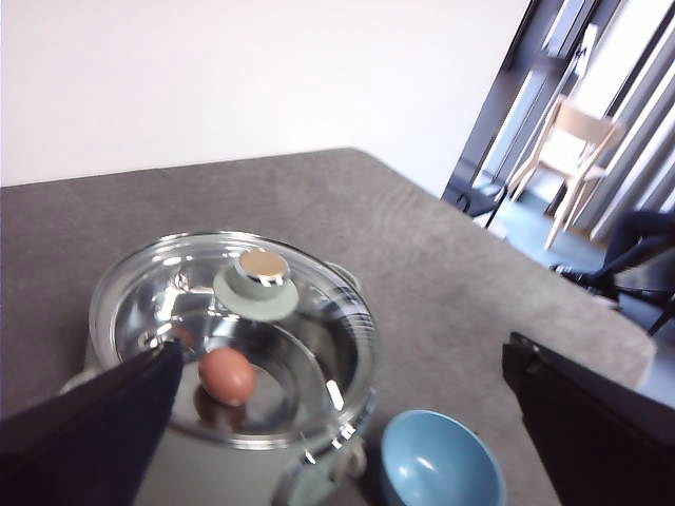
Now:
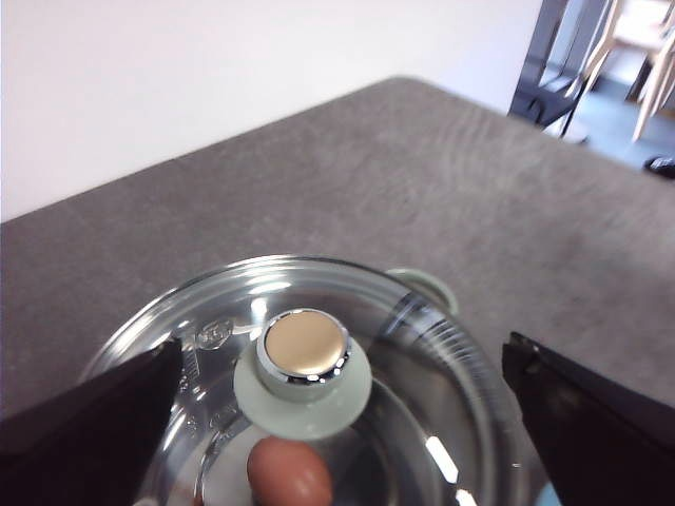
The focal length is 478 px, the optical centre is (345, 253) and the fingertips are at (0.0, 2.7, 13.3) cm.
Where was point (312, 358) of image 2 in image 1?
[265, 272]
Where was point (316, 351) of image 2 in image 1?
[268, 270]
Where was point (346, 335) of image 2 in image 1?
[287, 268]
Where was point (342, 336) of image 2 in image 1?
[285, 269]
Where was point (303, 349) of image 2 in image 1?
[261, 267]
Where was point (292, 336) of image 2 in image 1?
[257, 260]
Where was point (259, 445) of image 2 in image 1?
[211, 350]
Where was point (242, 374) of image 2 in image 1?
[218, 282]
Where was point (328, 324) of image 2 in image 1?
[279, 260]
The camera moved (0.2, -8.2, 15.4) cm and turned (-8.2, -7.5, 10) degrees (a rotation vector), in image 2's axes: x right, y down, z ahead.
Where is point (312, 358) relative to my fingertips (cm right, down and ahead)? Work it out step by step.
In image 1: (265, 272)
Lens distortion: small
Corrected for the turn = (265, 272) rotated by (8.2, 7.5, -10) degrees = (326, 212)
Parallax in y = 212 - 358 = -146 px
Pixels from centre = 212 - 253 = -41 px
Depth = (focal length * move down - pixels from centre * move ahead) / parallax = (478 * (-8.2) - (-41) * 15.4) / (-146) = (-3919.6 - (-631.4)) / (-146) = -3288.2 / (-146) = 22.5 cm
Right of the camera = (x - centre x) * depth / focal length = (312 - 345) * 22.5 / 478 = -1.6 cm
Down from the camera = (y - centre y) * depth / focal length = (358 - 253) * 22.5 / 478 = 4.9 cm
From the fingertips = (right, down, depth) - fingertips = (-1.6, 4.9, 22.5) - (0.0, 2.7, 13.3) = (-1.6, 2.2, 9.2) cm
Between the fingers? no
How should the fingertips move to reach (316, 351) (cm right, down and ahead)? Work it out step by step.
In image 1: (268, 270)
Lens distortion: small
Corrected for the turn = (268, 270) rotated by (8.2, 7.5, -10) degrees = (329, 209)
Parallax in y = 209 - 351 = -142 px
Pixels from centre = 209 - 253 = -44 px
Depth = (focal length * move down - pixels from centre * move ahead) / parallax = (478 * (-8.2) - (-44) * 15.4) / (-142) = (-3919.6 - (-677.6)) / (-142) = -3242 / (-142) = 22.8 cm
Right of the camera = (x - centre x) * depth / focal length = (316 - 345) * 22.8 / 478 = -1.4 cm
Down from the camera = (y - centre y) * depth / focal length = (351 - 253) * 22.8 / 478 = 4.7 cm
From the fingertips = (right, down, depth) - fingertips = (-1.4, 4.7, 22.8) - (0.0, 2.7, 13.3) = (-1.4, 2.0, 9.5) cm
Between the fingers? no
